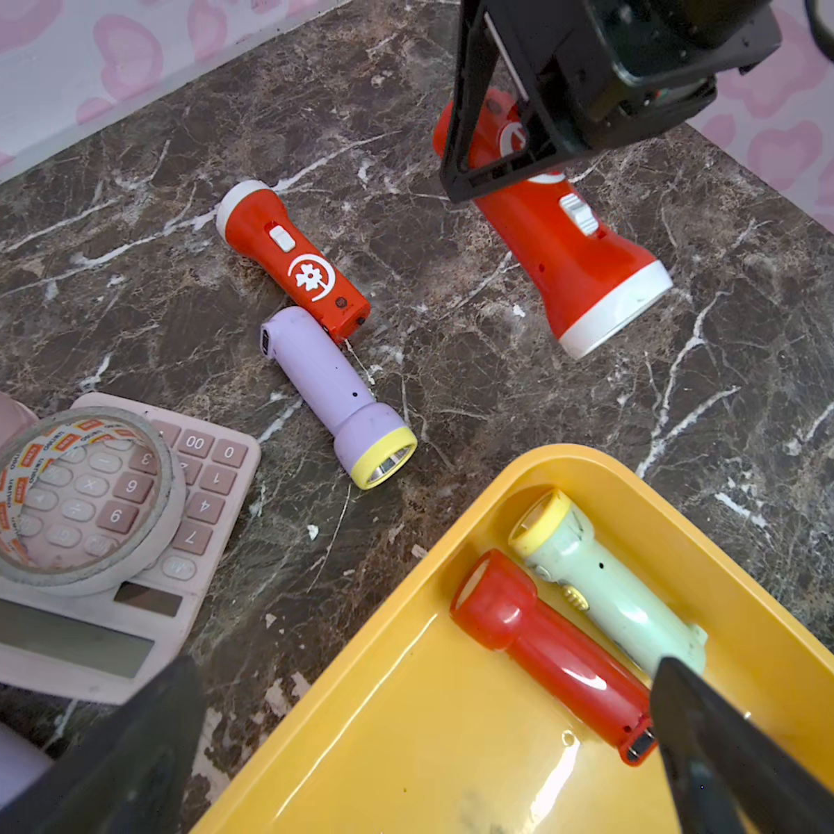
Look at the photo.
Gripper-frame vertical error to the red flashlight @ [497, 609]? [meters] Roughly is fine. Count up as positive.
-0.11
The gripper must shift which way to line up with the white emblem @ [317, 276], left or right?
left
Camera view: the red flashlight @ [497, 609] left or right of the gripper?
right
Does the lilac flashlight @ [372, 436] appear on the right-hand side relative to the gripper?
No.
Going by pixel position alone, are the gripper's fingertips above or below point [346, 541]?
Below.
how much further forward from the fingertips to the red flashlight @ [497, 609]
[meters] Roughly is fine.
0.11
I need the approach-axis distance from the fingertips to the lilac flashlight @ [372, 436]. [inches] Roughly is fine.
7
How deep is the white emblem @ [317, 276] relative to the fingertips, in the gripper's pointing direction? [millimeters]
257
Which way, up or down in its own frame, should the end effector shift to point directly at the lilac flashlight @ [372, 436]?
down
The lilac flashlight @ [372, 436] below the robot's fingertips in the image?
No.
